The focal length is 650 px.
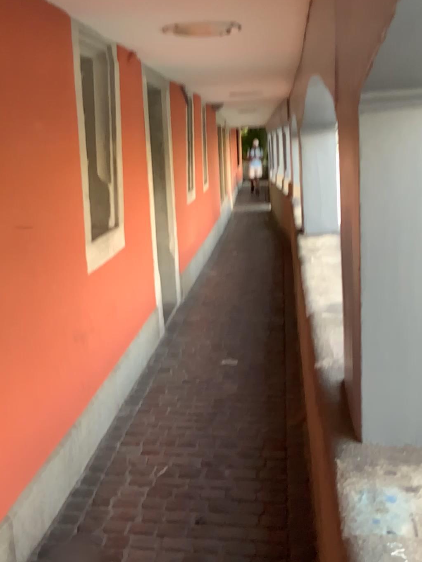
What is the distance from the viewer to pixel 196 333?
488 centimetres

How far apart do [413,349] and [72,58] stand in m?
2.09

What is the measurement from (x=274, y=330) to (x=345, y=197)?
10.9 ft

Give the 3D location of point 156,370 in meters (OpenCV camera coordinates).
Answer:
(-0.35, 0.57, 4.16)

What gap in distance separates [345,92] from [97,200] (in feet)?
6.49

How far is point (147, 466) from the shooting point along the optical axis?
285 cm

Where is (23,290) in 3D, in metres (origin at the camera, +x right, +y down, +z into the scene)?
(-0.67, 0.03, 2.30)

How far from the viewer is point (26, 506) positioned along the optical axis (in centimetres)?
223

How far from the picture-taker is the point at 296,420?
129 inches

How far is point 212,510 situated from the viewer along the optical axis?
2488 millimetres

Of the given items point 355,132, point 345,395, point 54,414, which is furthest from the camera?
point 54,414

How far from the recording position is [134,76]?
13.8ft

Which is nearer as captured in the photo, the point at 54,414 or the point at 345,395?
the point at 345,395

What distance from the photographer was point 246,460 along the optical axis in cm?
290

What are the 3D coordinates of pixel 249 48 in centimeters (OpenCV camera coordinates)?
(24, -143, 408)

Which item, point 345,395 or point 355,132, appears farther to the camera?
point 345,395

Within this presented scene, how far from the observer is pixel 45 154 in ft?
8.35

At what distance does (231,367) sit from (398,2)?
328 centimetres

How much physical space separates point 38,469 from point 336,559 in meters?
1.35

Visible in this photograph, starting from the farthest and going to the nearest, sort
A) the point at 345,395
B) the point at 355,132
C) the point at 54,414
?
the point at 54,414 → the point at 345,395 → the point at 355,132

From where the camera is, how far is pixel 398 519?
134 centimetres

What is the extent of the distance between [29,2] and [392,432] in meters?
1.93
